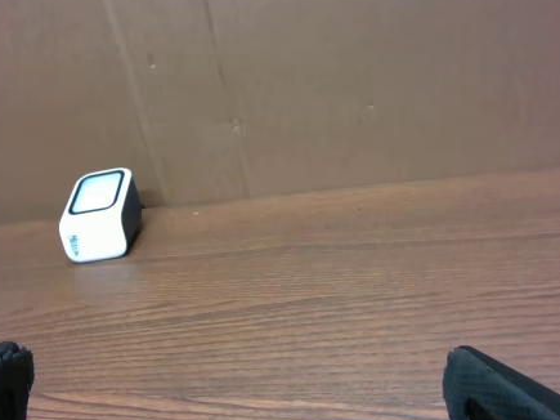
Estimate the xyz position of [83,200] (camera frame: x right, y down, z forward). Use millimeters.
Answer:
(-276, -14, 564)

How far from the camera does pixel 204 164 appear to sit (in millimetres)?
654

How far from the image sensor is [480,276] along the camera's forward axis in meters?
0.403

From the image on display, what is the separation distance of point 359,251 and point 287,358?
0.170 meters

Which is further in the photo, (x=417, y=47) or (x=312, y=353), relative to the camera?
(x=417, y=47)

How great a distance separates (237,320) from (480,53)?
1.428ft

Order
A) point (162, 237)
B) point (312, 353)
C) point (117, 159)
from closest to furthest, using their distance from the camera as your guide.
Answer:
point (312, 353) → point (162, 237) → point (117, 159)

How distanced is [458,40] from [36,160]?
2.227ft

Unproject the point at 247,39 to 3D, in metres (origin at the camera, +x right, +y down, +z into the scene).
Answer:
(-0.044, -0.229, 0.560)

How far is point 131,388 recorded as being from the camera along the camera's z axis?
0.340m

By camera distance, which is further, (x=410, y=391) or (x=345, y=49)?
(x=345, y=49)

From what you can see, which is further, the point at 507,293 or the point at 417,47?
the point at 417,47

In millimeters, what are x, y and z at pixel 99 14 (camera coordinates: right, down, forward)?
(-254, -275, 567)

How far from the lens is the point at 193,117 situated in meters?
0.621

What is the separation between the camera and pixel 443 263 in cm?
43.0

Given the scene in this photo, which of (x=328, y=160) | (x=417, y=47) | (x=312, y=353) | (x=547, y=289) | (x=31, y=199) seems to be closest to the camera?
(x=312, y=353)

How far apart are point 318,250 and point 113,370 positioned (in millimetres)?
251

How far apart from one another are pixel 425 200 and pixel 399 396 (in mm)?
312

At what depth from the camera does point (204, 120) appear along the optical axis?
62.1cm

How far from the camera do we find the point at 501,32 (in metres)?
0.520

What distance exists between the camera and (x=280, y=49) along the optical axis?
562 millimetres

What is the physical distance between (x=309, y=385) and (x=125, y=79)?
19.87 inches

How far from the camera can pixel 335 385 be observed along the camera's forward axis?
0.315 m
